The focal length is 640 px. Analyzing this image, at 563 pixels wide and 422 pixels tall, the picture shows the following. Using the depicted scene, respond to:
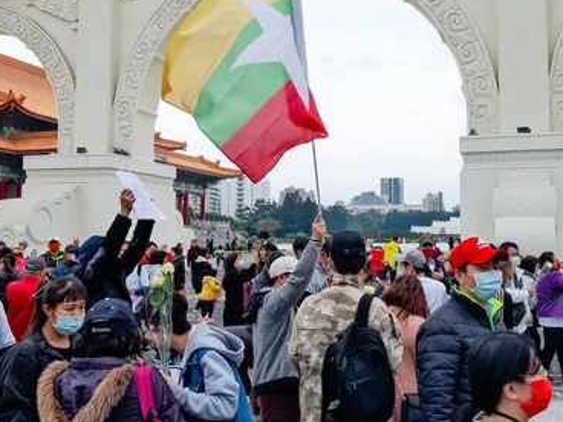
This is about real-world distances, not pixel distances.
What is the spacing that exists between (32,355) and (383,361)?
127 centimetres

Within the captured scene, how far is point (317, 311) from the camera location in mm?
2736

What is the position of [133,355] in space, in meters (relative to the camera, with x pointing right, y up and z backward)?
(-0.45, -0.44, -2.03)

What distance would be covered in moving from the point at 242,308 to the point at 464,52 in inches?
232

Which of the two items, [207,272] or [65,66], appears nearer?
[207,272]

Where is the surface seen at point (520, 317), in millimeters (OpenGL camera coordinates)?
(1930, -856, -5085)

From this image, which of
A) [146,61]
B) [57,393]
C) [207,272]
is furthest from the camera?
[146,61]

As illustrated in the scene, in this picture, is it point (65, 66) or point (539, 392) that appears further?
point (65, 66)

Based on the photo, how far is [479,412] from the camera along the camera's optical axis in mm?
1537

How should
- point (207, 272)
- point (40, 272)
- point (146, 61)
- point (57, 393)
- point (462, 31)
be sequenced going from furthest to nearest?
point (146, 61) > point (462, 31) > point (207, 272) > point (40, 272) > point (57, 393)

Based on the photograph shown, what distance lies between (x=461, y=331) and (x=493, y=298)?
1.27ft

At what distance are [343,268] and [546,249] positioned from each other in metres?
6.51

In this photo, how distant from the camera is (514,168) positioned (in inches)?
356

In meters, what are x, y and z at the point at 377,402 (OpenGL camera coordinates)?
(0.36, -0.72, -2.43)

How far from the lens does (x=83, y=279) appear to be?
11.3ft

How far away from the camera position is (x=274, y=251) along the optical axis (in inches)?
203

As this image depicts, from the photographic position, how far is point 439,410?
2351mm

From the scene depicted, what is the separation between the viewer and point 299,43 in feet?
12.1

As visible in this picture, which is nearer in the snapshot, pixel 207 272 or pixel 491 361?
pixel 491 361

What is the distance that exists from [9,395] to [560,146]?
830cm

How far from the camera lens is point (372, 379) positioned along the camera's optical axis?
2.44 meters

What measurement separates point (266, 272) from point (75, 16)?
954 centimetres

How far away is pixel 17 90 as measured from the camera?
2093 cm
